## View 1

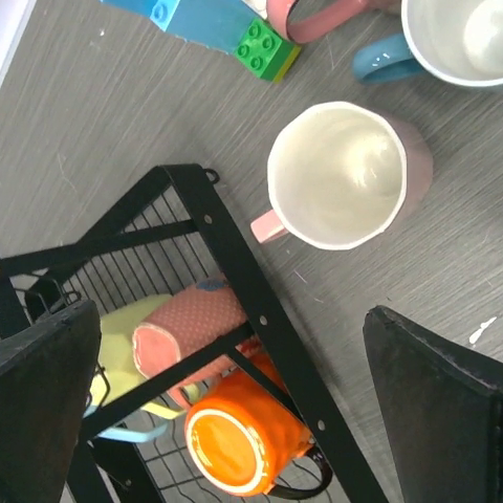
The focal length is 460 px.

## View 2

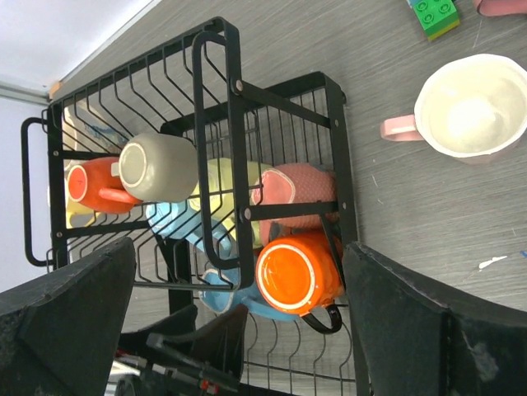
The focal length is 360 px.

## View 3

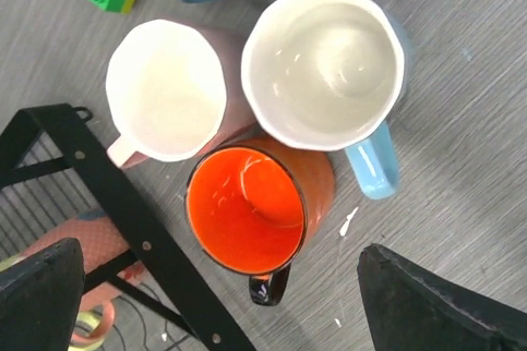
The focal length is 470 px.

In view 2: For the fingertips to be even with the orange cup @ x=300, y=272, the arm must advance 101 mm.
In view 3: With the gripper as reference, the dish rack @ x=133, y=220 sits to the left.
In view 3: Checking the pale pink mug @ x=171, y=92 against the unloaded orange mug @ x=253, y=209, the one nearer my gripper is the pale pink mug.
